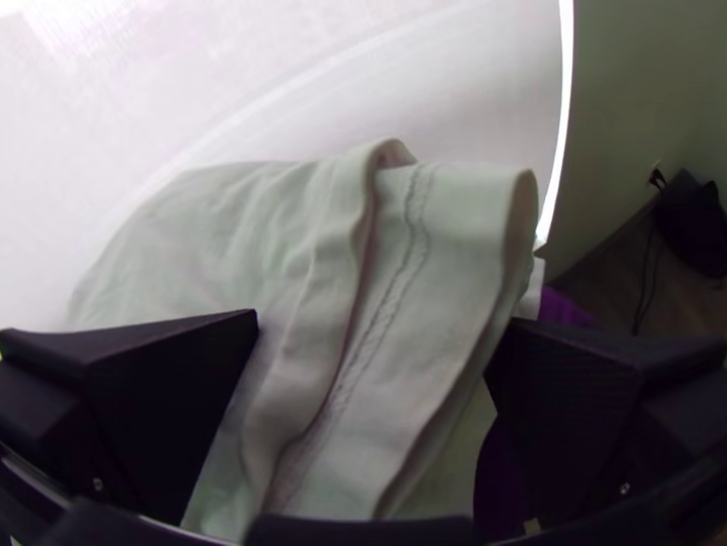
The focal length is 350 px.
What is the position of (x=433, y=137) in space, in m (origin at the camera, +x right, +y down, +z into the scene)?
(0.093, -0.177, 0.424)

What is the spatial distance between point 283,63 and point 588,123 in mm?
519

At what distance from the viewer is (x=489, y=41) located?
0.325m

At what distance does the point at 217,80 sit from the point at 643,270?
1515 mm

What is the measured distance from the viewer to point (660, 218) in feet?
3.409

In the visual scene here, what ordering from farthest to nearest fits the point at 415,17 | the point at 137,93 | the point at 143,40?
1. the point at 415,17
2. the point at 137,93
3. the point at 143,40

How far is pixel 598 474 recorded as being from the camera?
46 millimetres

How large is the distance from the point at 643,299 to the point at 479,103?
1214mm

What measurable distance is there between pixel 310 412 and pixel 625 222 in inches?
49.72

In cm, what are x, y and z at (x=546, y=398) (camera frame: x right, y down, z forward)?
(4.1, 3.0, 6.7)

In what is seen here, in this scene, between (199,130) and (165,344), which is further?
(199,130)

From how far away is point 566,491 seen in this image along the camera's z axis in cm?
5.6

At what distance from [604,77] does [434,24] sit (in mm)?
333

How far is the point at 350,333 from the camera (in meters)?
0.093

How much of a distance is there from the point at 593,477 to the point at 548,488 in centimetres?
1.9

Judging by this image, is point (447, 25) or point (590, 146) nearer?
point (447, 25)

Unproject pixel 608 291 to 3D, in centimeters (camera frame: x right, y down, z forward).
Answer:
(96.2, 10.3, 112.3)

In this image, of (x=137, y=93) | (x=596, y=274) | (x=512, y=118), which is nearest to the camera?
(x=137, y=93)

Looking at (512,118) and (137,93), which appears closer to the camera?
(137,93)

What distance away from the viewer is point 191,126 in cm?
30.0

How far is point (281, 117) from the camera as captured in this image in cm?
33.2

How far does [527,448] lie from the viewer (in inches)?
2.86

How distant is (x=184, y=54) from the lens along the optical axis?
0.234 m
